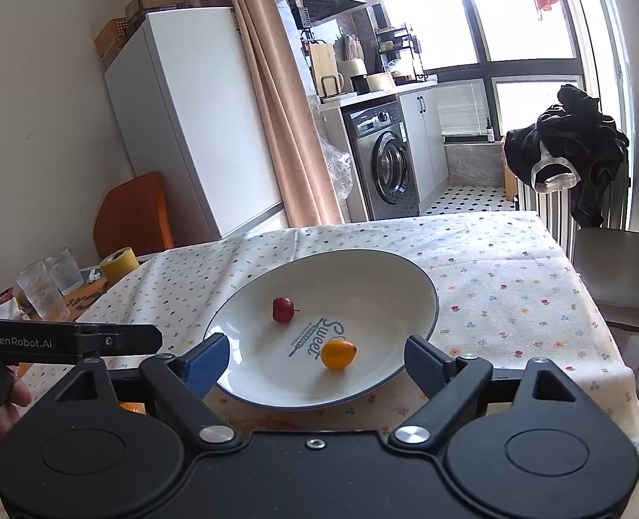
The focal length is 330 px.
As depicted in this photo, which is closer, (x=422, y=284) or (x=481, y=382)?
(x=481, y=382)

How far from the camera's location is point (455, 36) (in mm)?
2079

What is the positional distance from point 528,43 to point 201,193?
8.071 feet

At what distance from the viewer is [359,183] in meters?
1.704

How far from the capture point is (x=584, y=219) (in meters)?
0.830

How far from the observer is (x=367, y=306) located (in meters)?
0.317

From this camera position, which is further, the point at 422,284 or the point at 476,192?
the point at 476,192

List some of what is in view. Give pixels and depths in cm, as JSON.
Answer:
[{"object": "desk", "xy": [506, 276], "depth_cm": 30.3}, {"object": "white plate", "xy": [395, 276], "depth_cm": 31.6}, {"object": "yellow tape roll", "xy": [118, 261], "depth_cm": 58.4}]

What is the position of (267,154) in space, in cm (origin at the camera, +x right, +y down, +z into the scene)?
(-20.5, -41.5, 126.3)

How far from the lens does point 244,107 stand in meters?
1.146

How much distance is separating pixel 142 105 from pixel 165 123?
0.174 m

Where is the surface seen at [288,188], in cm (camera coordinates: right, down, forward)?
(-12.3, -28.6, 132.1)

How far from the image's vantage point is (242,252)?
51.5cm

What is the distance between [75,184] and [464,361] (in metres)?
1.558

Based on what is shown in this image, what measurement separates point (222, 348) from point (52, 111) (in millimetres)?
1560

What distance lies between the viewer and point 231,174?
1144 mm

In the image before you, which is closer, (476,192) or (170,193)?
(170,193)

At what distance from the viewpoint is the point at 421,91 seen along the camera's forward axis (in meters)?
2.191
